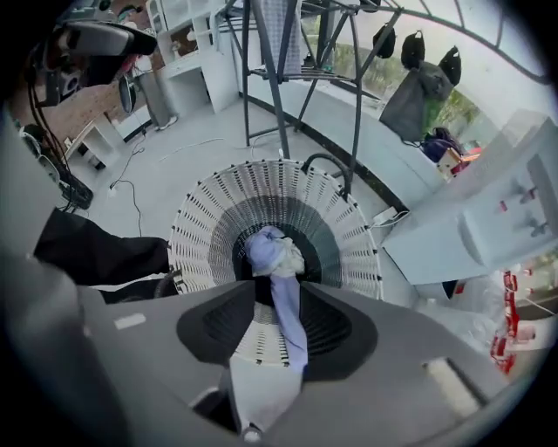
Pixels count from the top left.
The range from the camera to the point at 364,285 is 21.8 centimetres.
The estimated distance from the point at 364,285 to the garment seen at 283,297 is 24.9 centimetres.
Along the camera's viewing axis, the garment seen at 283,297 is 37.5 centimetres out.
Comparing how far the point at 249,187 and the point at 187,231 are from the camera, the nearer is the point at 187,231.
Measured point to point, the point at 249,187 and the point at 334,103 are 79.0 centimetres apart.
Straight-line distance, the point at 259,166 to the point at 290,263: 40.4 centimetres.
